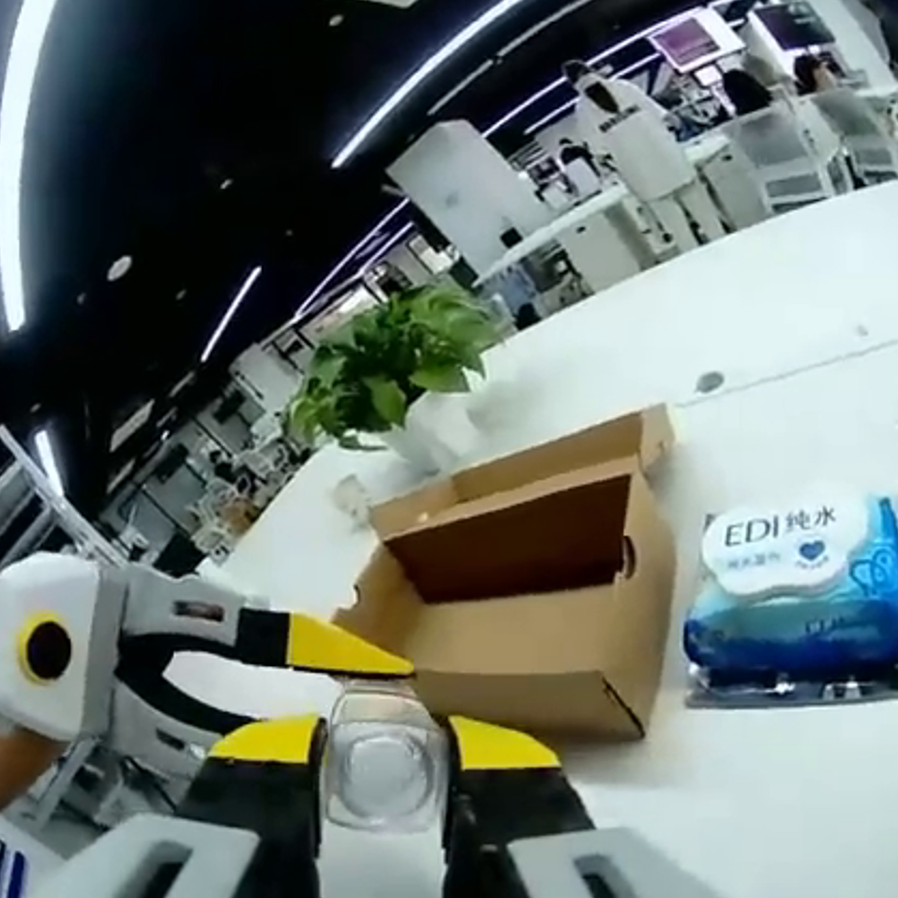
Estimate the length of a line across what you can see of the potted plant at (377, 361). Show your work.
Physical size ≈ 19.6 cm
Edges: (325, 340), (448, 391)
Apparent size = √((448 - 325)² + (391 - 340)²) = 133 px
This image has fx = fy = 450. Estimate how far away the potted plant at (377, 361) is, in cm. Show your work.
Distance = focal length · physical size / apparent size = 450 · 19.6 / 133 = 66.3 cm
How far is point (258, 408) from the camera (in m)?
6.05
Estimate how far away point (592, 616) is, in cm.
32.3
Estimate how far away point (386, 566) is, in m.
0.48
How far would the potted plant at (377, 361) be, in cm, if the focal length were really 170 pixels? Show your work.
Distance = focal length · physical size / apparent size = 170 · 19.6 / 133 = 25.1 cm
